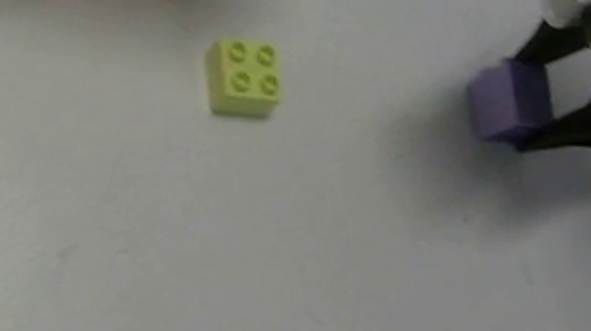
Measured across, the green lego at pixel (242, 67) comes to 0.035 metres.
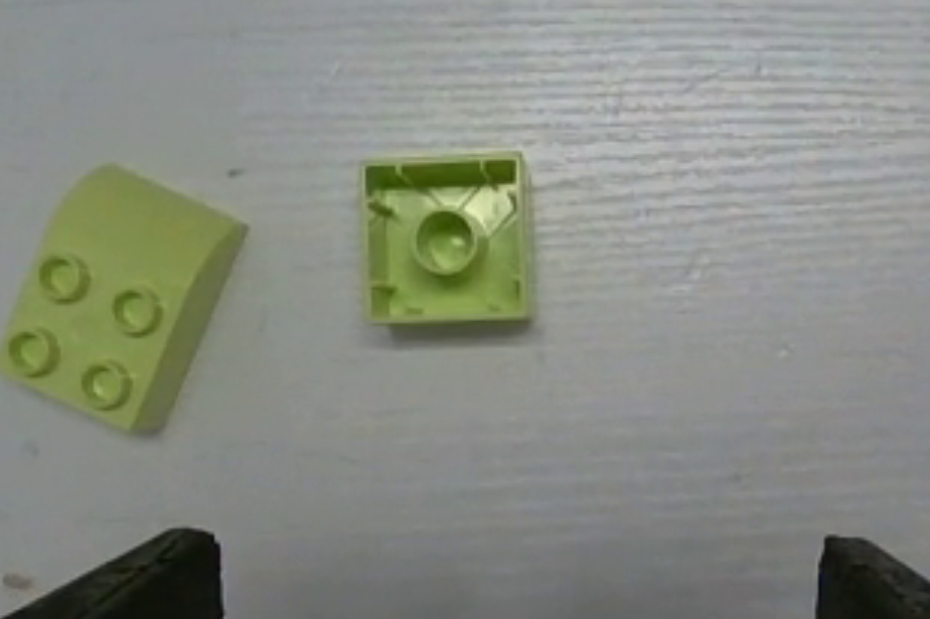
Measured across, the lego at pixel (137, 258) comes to 0.034 metres.
